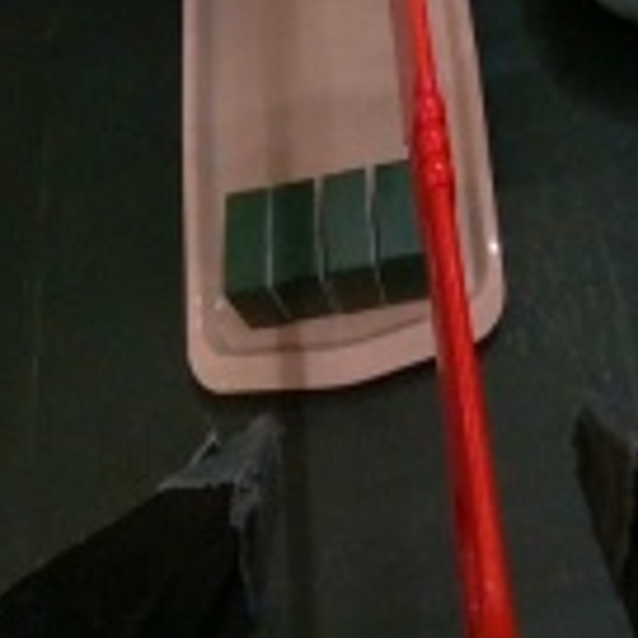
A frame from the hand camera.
**Estimate how far from the lens the spot at pixel x=476, y=274 is. No need to be exact.**
About 36 cm.

**Estimate how far from the lens the spot at pixel x=621, y=368 is. No need to be exact.**
About 33 cm.

**Estimate how far from the lens the spot at pixel x=288, y=157 is. No need to be exact.**
About 40 cm.

**Estimate how far from the lens the spot at pixel x=185, y=100 is. No need to be exact.**
About 43 cm.

**Estimate how far from the lens the spot at pixel x=129, y=129 is. No need to be exact.**
About 44 cm.

**Estimate how far from the lens the spot at pixel x=274, y=129 is. No need to be exact.**
About 41 cm.

**What depth would a depth sensor at the camera report for the spot at pixel x=471, y=58? No need to be exact.**
About 39 cm.

